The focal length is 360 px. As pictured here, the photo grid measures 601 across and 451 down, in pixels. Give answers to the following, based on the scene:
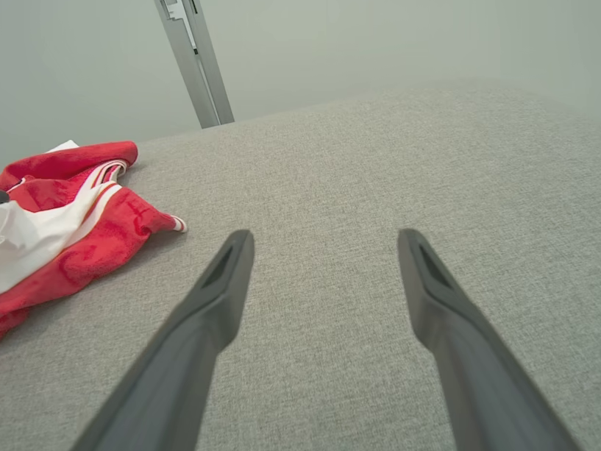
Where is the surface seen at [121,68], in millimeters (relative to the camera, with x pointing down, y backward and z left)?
(-291, -662, 332)

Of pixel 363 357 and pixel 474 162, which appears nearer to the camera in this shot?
pixel 363 357

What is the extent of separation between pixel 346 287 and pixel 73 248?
0.191 m

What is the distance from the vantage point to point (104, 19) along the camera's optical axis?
0.606 metres

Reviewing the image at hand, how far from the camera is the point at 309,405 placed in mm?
183

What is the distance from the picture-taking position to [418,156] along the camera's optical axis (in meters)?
0.328

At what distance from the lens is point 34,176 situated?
0.322m

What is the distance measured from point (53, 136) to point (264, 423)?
0.768 meters

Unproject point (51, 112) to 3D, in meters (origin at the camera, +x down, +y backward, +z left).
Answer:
(-0.217, -0.691, 0.481)

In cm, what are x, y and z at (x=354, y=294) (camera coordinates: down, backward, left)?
(4.2, -22.4, -3.3)

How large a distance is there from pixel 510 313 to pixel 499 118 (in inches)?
9.80

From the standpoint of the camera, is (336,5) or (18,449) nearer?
(18,449)

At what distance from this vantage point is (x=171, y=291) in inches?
9.73

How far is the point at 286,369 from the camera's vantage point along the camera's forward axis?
0.196 m

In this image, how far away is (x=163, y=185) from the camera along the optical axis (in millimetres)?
355

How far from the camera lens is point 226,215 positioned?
0.987 feet

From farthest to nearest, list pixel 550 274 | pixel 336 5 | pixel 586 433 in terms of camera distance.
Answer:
pixel 336 5 → pixel 550 274 → pixel 586 433

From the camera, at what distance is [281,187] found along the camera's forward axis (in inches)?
12.58

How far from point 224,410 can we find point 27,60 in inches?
29.00

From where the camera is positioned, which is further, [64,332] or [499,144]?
[499,144]

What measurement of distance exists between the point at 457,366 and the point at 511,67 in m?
0.855

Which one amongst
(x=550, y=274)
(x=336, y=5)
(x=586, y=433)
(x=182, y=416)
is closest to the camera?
(x=182, y=416)

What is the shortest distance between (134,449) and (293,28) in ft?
2.334
